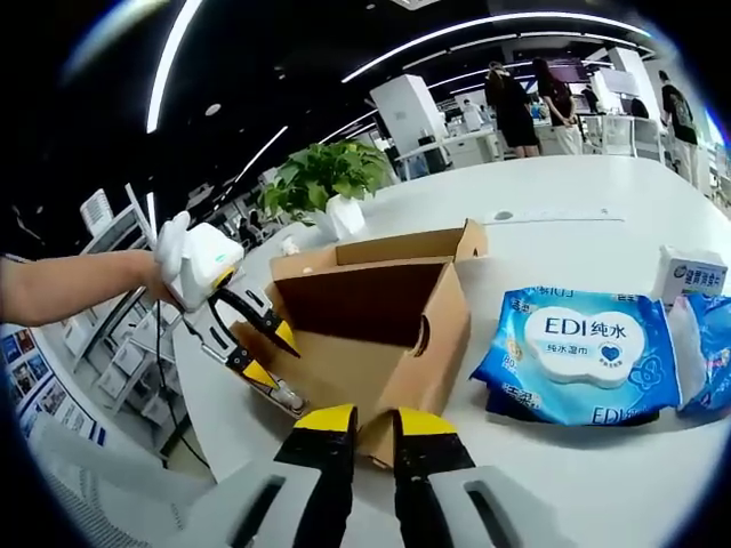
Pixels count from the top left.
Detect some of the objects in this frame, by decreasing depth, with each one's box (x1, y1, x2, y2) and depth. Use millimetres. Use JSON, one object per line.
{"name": "white cabinet", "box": [444, 134, 499, 169], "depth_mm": 2578}
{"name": "white cabinet", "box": [535, 126, 563, 155], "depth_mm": 1781}
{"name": "green potted plant", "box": [262, 140, 388, 239], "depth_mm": 581}

